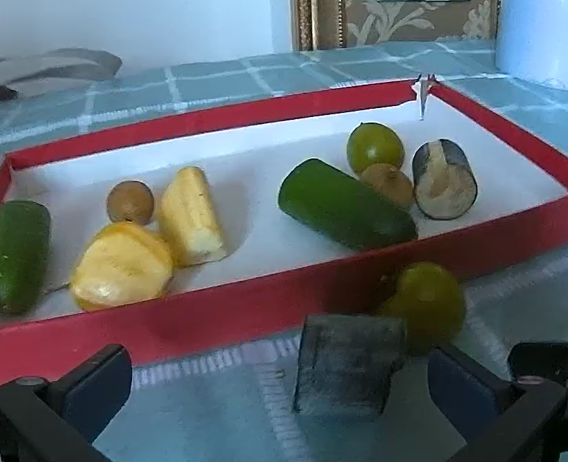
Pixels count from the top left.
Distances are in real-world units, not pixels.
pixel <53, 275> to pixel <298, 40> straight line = 57.0 centimeters
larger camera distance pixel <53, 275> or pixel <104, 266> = pixel <53, 275>
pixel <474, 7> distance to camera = 77.0 centimeters
